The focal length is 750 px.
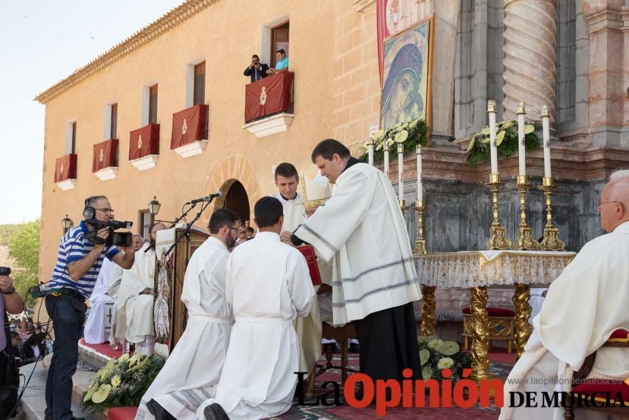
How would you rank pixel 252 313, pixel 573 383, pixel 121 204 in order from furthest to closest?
1. pixel 121 204
2. pixel 252 313
3. pixel 573 383

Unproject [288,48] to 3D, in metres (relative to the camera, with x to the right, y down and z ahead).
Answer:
(-0.47, -2.89, 13.38)

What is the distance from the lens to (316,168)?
11641mm

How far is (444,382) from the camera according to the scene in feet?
15.6

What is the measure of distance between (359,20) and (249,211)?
5.17m

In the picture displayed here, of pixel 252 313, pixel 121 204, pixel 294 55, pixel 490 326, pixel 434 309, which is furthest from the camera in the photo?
pixel 121 204

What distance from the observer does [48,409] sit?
18.0 feet

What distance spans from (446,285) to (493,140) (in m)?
1.06

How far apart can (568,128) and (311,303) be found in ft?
14.3

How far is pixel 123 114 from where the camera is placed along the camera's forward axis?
19016 mm

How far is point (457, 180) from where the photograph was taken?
801cm

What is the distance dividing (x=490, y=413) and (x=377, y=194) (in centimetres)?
149

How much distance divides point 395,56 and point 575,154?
8.62 ft

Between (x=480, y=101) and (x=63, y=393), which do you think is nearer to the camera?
(x=63, y=393)

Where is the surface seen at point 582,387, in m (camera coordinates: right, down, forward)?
(1.14, 0.76, 3.17)

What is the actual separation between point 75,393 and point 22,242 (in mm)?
44670

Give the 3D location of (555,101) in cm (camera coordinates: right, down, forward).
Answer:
(253, -114, 784)

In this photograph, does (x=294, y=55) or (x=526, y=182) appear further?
(x=294, y=55)

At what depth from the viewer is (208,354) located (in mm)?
5121

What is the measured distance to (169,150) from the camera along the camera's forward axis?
16625mm

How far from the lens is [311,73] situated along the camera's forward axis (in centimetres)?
1225

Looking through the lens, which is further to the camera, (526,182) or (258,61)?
(258,61)

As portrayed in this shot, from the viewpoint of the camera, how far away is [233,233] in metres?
5.44
